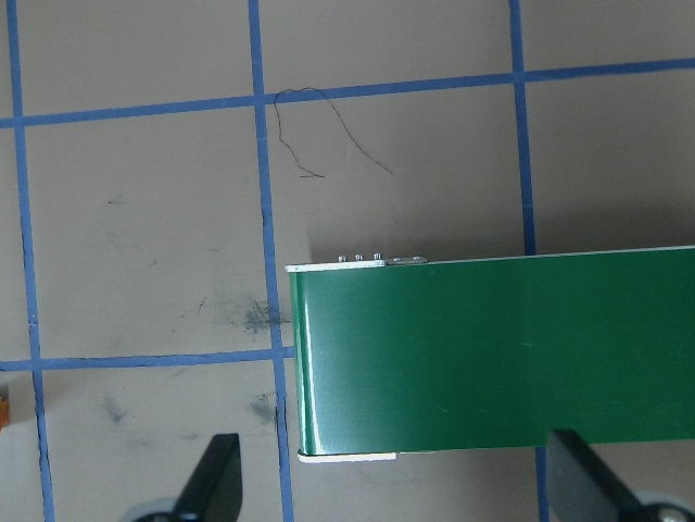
Operator: Now find how far the spot at pixel (32,392) is from the spot at pixel (9,186). I need it in millimetres. Tell me briefly.
Robot: That's roughly 204 millimeters.
Operator: Say the depth of the spot at pixel (9,186). I need it in millimetres. Tell me briefly.
Robot: Roughly 492 millimeters from the viewpoint.
Operator: In this picture, how far from the camera is the spot at pixel (641,187), in millimetres? Tell me briefly.
Robot: Depth: 457 millimeters.
Operator: I want to know how far the spot at pixel (133,266) is from the spot at pixel (278,319). I need it in millimetres. Tell me briefly.
Robot: 151 millimeters
Operator: How far is the spot at pixel (641,187) located from the spot at pixel (408,230), in millimetres? Tell me briefly.
Robot: approx 214 millimeters
Operator: Would you say the spot at pixel (64,239) sits under 230 millimeters away from the camera?
Robot: No.
